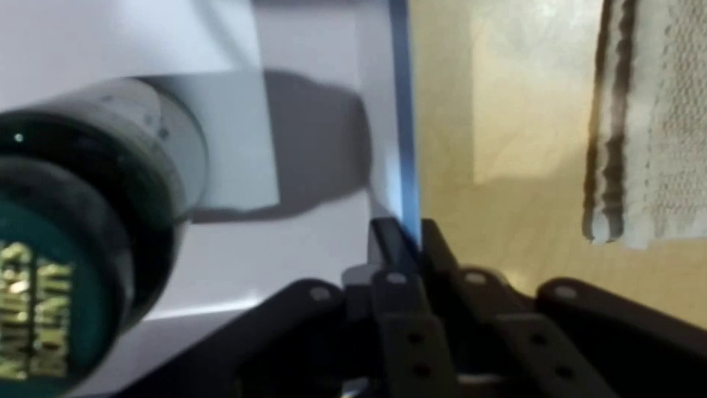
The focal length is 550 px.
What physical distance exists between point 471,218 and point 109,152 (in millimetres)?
143

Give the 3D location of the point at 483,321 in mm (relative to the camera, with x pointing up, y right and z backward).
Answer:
(-24, 25, -111)

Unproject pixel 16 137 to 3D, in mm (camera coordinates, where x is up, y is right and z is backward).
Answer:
(11, -59, -92)

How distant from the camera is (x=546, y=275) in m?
0.22

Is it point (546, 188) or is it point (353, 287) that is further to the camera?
point (546, 188)

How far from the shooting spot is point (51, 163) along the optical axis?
8.6 centimetres

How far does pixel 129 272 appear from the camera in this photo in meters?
0.09

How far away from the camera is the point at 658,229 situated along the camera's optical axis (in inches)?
8.48

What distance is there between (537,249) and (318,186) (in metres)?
0.09

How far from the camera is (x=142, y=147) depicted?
10.7 cm

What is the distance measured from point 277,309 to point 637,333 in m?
0.07

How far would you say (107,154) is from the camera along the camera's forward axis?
9.6cm

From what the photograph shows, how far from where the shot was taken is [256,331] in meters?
0.10

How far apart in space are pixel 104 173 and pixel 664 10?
0.18 metres

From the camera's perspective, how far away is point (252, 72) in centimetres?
17.7

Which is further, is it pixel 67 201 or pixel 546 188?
pixel 546 188

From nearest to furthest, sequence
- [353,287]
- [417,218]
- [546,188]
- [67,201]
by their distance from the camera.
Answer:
1. [67,201]
2. [353,287]
3. [417,218]
4. [546,188]

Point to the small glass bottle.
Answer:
(31,256)
